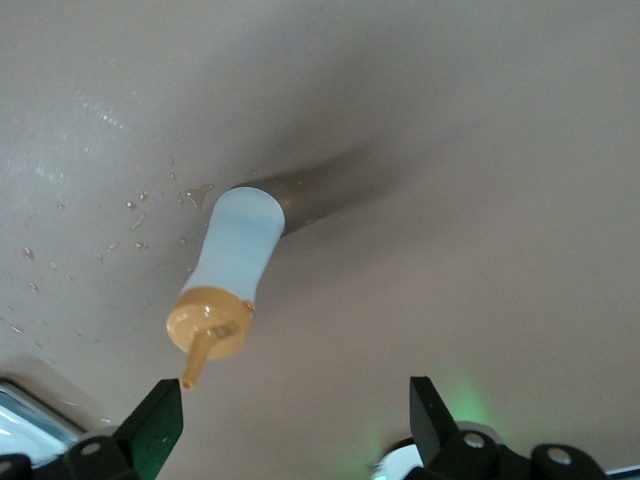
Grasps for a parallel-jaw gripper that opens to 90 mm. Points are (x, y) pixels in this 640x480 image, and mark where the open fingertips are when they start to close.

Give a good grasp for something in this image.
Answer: [[159, 337], [243, 360]]

